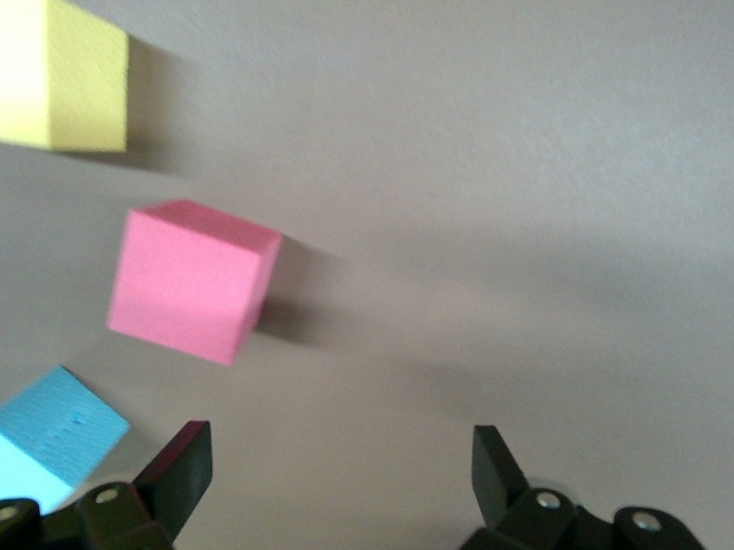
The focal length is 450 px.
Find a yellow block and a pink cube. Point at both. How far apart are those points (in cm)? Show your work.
Yellow block: at (62, 56), depth ≈ 18.8 cm
Pink cube: at (195, 268), depth ≈ 20.1 cm
Difference in the image plane ≈ 10.4 cm
Depth difference = 20.1 - 18.8 = 1.3 cm
Distance = √(difference in the image plane² + depth difference²) = √(10.4² + 1.3²) = 10.5 cm
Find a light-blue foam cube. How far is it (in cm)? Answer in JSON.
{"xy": [60, 430], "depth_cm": 24.9}
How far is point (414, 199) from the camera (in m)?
0.251
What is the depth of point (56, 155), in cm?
24.3
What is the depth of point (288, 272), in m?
0.262
